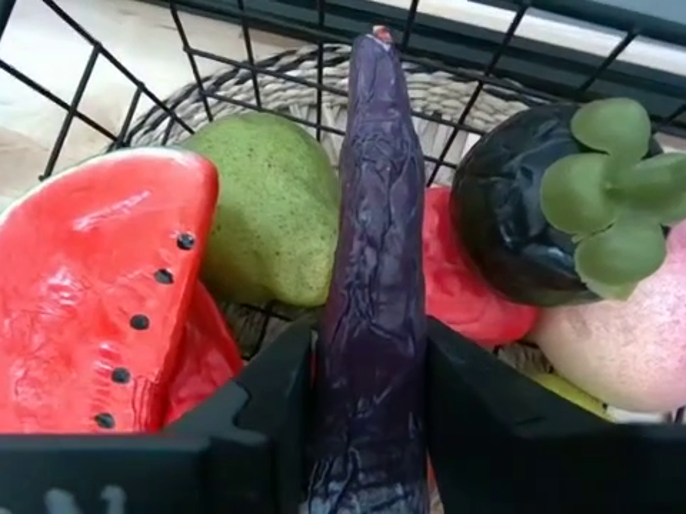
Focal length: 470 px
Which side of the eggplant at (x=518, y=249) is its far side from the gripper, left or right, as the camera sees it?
right
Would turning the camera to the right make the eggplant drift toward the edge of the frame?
no
